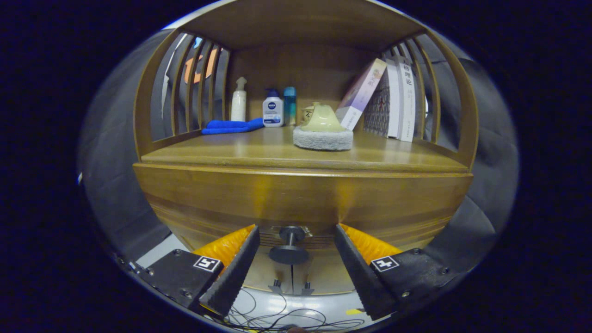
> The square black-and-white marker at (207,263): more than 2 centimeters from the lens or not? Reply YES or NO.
YES
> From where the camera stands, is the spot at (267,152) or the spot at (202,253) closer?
Of the two, the spot at (267,152) and the spot at (202,253), the one nearest the camera is the spot at (202,253).
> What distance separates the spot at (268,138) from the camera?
The spot at (268,138) is at a depth of 23.0 centimeters.
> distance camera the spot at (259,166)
In camera coordinates, the spot at (259,166) has a depth of 12.4 centimeters.
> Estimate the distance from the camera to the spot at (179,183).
From the viewpoint of this photo, the spot at (179,183) is 12.5 centimeters away.
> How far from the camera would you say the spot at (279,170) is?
The spot at (279,170) sits 12.1 centimeters from the camera.
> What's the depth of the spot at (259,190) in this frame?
Along the camera's viewing axis, the spot at (259,190) is 12.4 centimeters out.
